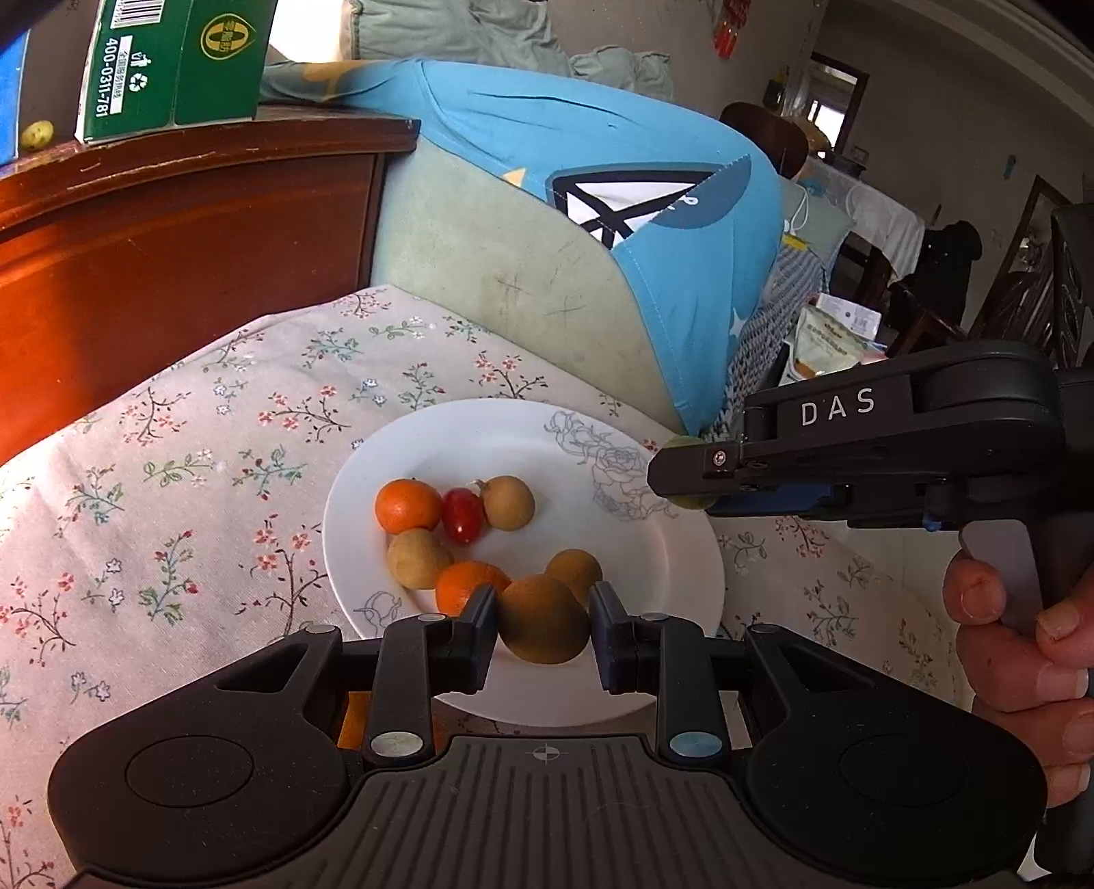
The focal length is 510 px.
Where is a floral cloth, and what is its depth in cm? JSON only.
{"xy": [206, 438], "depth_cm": 25.3}
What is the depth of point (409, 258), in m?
0.414
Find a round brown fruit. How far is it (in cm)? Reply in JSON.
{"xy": [544, 619], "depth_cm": 13.5}
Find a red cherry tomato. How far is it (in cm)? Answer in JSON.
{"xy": [463, 515], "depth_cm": 23.8}
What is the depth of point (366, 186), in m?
0.361
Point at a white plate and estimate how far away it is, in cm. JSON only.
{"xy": [616, 438], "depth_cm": 31.9}
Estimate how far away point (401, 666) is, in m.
0.083
